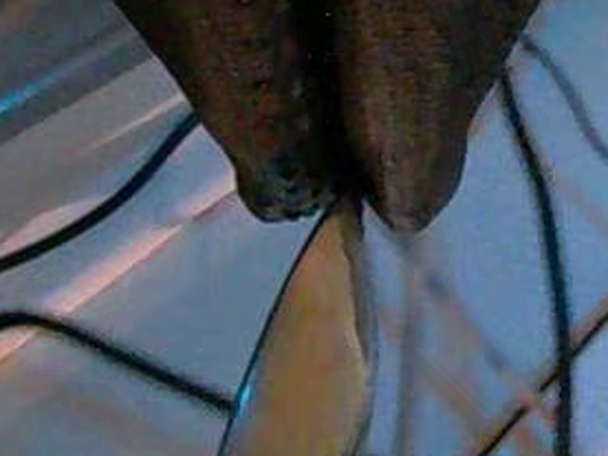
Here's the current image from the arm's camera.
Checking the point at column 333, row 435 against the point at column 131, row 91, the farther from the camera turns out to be the point at column 131, row 91.
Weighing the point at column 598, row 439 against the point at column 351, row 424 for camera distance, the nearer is the point at column 351, row 424.
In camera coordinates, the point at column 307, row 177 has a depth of 8.7 centimeters.
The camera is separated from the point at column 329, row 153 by 8.7 centimeters.
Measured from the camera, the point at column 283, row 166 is 8.4 centimeters away.
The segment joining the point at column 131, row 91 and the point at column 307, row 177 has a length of 29.0 centimeters.
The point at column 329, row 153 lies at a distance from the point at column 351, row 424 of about 2.9 centimeters.
